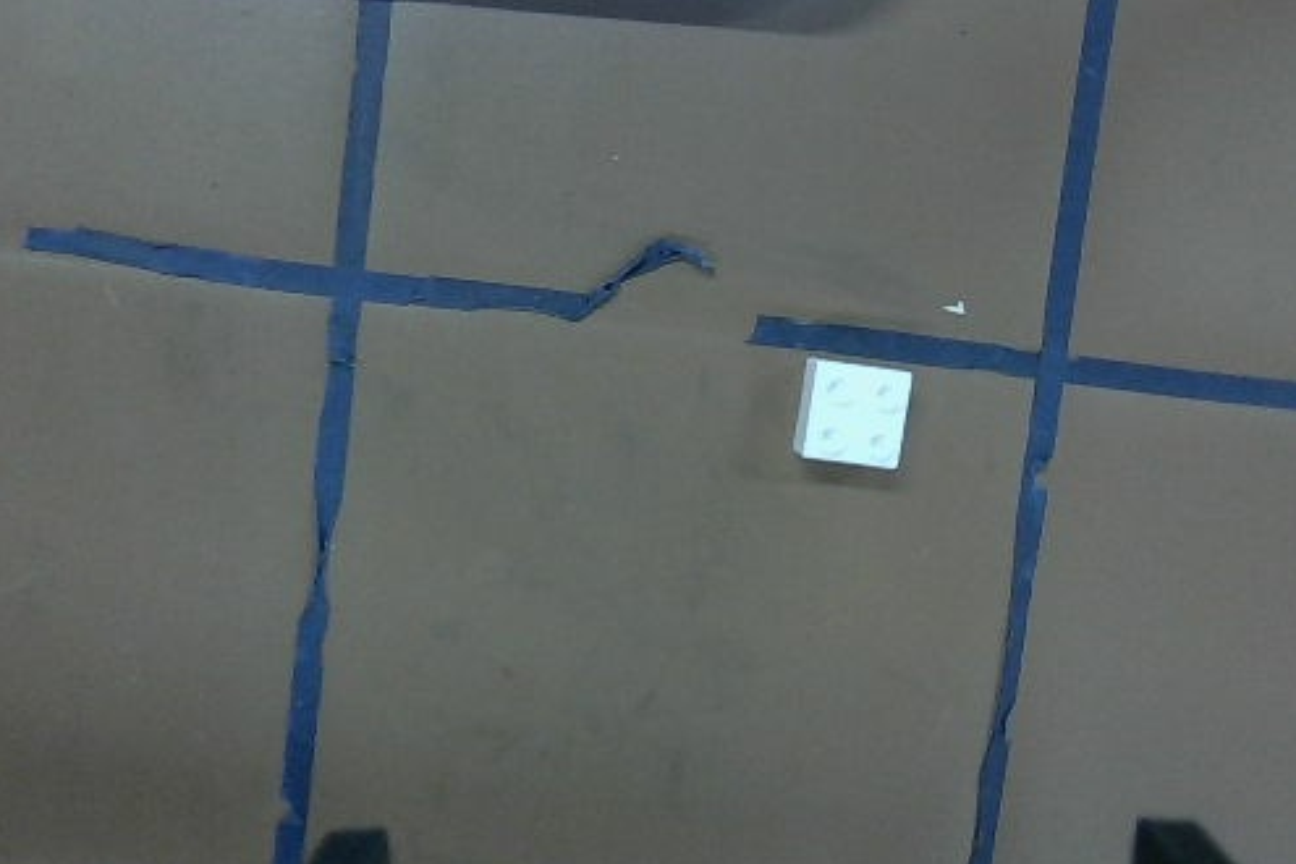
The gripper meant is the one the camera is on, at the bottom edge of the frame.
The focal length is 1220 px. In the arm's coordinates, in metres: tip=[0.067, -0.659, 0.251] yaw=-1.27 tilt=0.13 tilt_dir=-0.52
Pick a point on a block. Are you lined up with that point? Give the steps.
Block: at (854, 404)
Where the gripper would land: (630, 573)
Offset right in the picture: about 0.072 m
Offset up in the picture: about 0.056 m
Picture right, in the arm's axes = (cos(yaw), sin(yaw)) = (cos(-1.27), sin(-1.27)) = (0.296, -0.955)
Picture up, in the arm's axes = (-sin(yaw), cos(yaw)) = (0.955, 0.296)
Move = offset right * picture right + offset up * picture up = 0.072 * (0.296, -0.955) + 0.056 * (0.955, 0.296) = (0.075, -0.052) m
Goal = tip + move = (0.067, -0.659) + (0.075, -0.052) = (0.142, -0.711) m
Distance to move = sqrt(0.075^2 + (-0.052)^2) = 0.091 m
Lined up (within 0.02 m)? 0.091 >= 0.02, so no
